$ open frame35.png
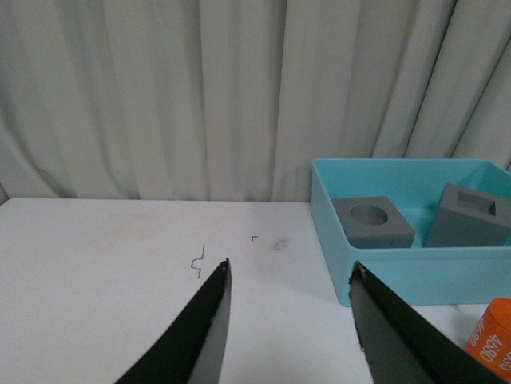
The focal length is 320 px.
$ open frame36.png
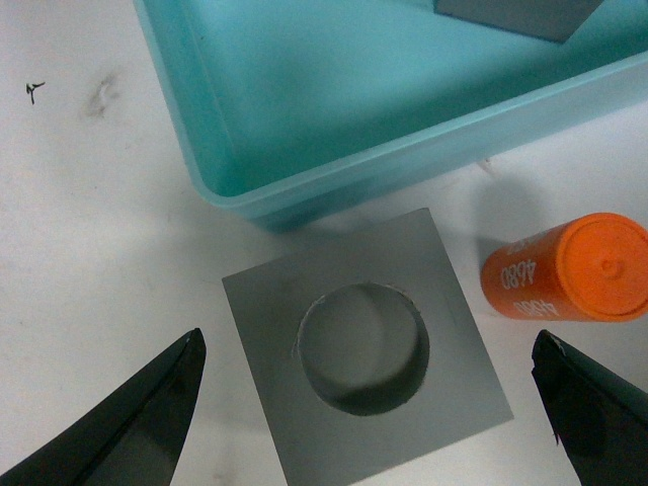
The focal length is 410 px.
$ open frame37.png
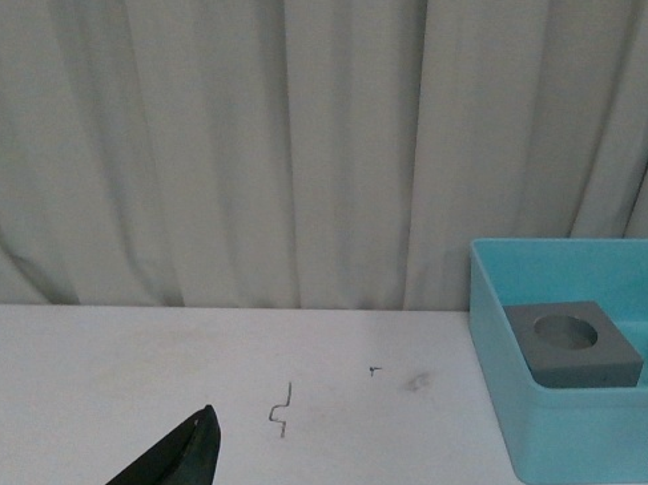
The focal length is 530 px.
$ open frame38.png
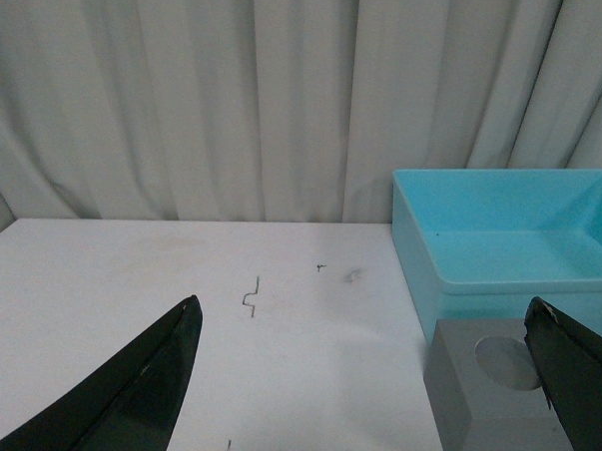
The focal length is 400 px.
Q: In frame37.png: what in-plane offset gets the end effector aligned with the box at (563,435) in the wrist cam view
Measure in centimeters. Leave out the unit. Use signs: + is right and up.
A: [12.0, -19.2]
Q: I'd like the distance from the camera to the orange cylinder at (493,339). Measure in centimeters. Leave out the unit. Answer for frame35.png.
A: 29.9
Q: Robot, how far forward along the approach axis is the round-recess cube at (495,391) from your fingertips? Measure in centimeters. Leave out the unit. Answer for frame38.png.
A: 10.0
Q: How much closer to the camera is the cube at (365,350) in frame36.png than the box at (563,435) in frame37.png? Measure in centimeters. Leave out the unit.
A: 19.8
